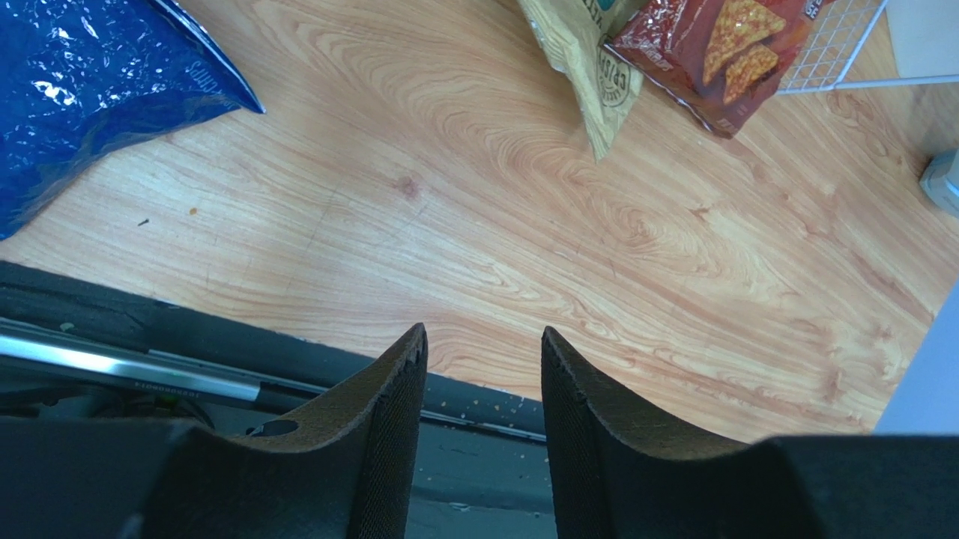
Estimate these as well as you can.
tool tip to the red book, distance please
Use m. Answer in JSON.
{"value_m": null}

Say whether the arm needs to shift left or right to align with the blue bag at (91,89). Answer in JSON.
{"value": "left"}

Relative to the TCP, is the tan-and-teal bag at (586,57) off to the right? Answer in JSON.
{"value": true}

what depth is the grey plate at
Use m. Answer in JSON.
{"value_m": null}

